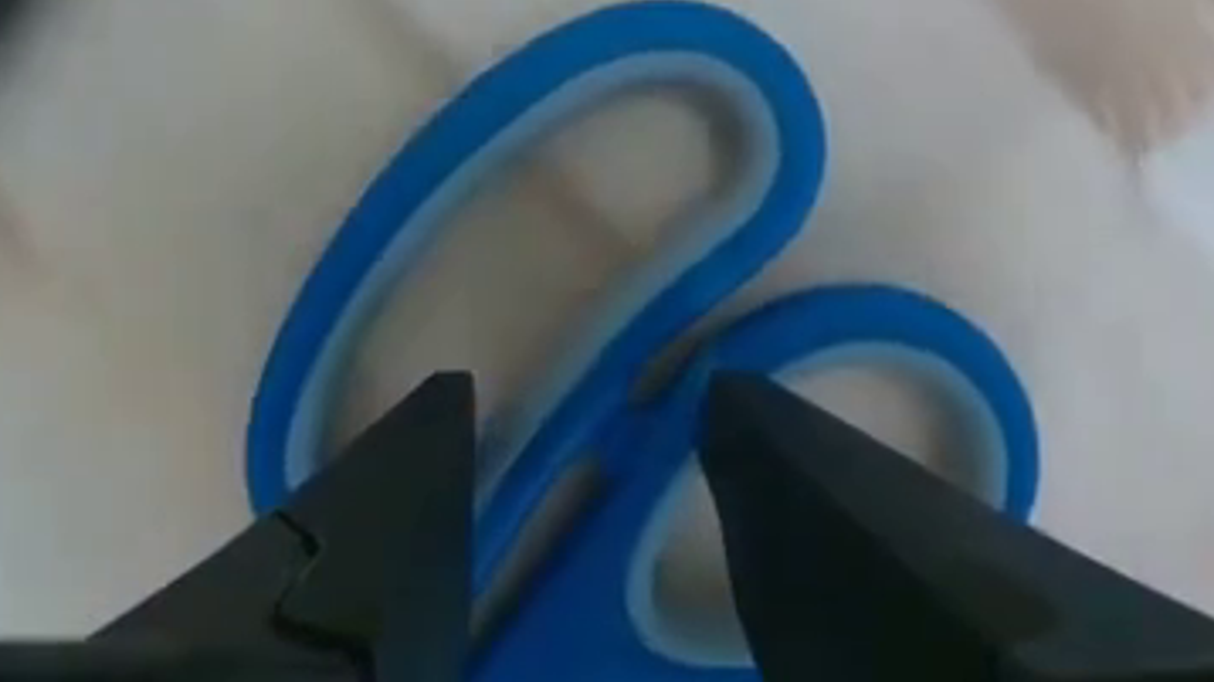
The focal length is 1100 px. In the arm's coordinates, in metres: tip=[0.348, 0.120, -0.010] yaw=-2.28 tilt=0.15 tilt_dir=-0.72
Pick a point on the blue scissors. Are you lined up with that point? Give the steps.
Blue scissors: pixel (584, 659)
Where the gripper would land: (597, 413)
Gap right in the picture ≈ 0.000 m
Gap up in the picture ≈ -0.026 m
Picture right, in the arm's axes = (cos(yaw), sin(yaw)) = (cos(-2.28), sin(-2.28)) = (-0.651, -0.759)
Picture up, in the arm's axes = (-sin(yaw), cos(yaw)) = (0.759, -0.651)
Move = gap right × picture right + gap up × picture up = 0.000 × (-0.651, -0.759) + (-0.026) × (0.759, -0.651) = (-0.020, 0.017) m
New position = tip + move = (0.348, 0.120) + (-0.020, 0.017) = (0.328, 0.137) m
Length of the move = √((-0.020)² + 0.017²) = 0.026 m
Lined up (within 0.02 m)? 0.026 ≥ 0.02, so no
